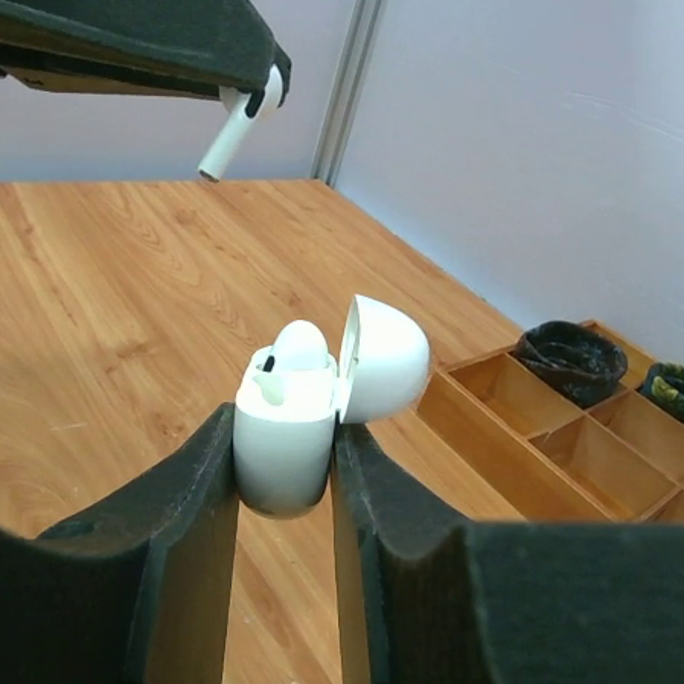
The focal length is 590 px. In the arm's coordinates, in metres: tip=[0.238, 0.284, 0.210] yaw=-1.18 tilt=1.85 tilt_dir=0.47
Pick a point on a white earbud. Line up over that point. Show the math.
White earbud: at (236, 127)
Spot straight below the gripper: (286, 418)
Offset right in the picture: about -0.027 m
Offset up in the picture: about 0.024 m
Picture right, in the arm's axes = (cos(yaw), sin(yaw)) = (cos(-1.18), sin(-1.18)) = (0.381, -0.925)
Picture up, in the arm's axes = (-sin(yaw), cos(yaw)) = (0.925, 0.381)
Move = offset right * picture right + offset up * picture up = -0.027 * (0.381, -0.925) + 0.024 * (0.925, 0.381) = (0.012, 0.034) m
Target = tip + move = (0.238, 0.284) + (0.012, 0.034) = (0.250, 0.318) m
Length of the move = sqrt(0.012^2 + 0.034^2) = 0.036 m
Lined up to begin with (within 0.02 m)? 0.036 >= 0.02, so no
